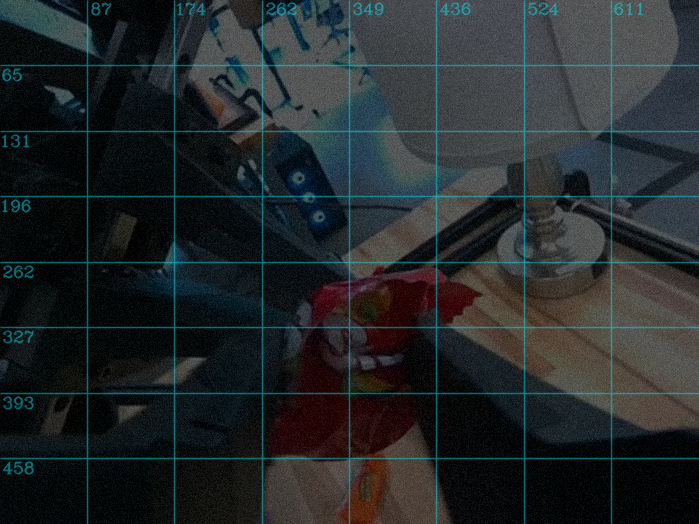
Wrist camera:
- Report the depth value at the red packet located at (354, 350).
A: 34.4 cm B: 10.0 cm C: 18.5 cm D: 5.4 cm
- B
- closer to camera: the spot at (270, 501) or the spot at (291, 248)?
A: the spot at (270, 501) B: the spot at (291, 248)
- B
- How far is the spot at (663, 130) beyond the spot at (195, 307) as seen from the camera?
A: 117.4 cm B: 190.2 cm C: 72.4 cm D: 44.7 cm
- B
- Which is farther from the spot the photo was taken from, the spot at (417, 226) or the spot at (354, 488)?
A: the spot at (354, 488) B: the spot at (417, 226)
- B
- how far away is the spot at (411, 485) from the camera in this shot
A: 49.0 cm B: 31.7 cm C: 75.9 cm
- A
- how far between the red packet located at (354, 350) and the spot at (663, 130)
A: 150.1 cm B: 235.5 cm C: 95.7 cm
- B
